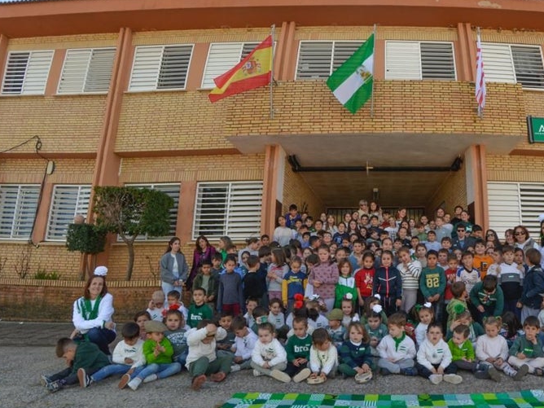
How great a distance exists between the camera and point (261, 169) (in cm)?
1170

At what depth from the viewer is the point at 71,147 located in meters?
13.0

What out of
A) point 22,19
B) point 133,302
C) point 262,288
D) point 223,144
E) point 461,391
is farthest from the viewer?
point 22,19

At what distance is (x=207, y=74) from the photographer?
12758 millimetres

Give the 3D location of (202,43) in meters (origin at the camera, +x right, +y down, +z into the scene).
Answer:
(-1.97, -4.82, 13.25)

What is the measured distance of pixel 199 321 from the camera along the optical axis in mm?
5832

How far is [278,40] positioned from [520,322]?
10289 millimetres

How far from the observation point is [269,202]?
34.2ft

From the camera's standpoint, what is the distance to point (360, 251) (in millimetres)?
6829

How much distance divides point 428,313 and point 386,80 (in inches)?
291

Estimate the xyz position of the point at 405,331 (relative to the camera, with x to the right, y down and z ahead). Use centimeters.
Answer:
(201, 191, 524)

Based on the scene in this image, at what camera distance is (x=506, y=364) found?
170 inches

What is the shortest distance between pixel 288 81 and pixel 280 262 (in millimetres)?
5737

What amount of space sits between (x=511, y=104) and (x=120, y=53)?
452 inches

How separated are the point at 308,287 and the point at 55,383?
3.67 meters

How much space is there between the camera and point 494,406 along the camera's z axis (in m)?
3.35

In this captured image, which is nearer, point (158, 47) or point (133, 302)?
point (133, 302)

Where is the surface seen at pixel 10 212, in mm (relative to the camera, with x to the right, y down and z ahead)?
(-7796, 452, 13301)

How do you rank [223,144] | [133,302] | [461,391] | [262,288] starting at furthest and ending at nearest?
[223,144] > [133,302] > [262,288] > [461,391]

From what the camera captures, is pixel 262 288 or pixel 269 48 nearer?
pixel 262 288

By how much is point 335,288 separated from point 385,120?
212 inches

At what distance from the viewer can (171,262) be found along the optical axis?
822cm

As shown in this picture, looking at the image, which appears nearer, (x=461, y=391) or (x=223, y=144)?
(x=461, y=391)
